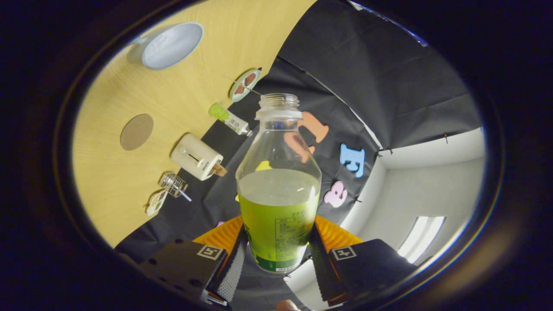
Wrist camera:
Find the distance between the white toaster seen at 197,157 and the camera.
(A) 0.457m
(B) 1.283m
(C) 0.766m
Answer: (A)
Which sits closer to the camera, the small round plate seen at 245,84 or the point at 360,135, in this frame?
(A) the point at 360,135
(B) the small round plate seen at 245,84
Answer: (B)
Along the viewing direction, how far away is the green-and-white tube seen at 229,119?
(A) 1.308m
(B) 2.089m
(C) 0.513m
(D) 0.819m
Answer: (C)
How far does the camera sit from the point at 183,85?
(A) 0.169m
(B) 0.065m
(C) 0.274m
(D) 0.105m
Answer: (C)
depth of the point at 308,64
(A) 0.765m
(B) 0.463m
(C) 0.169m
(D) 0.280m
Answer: (A)
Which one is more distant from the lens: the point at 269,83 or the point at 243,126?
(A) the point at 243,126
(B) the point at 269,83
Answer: (B)
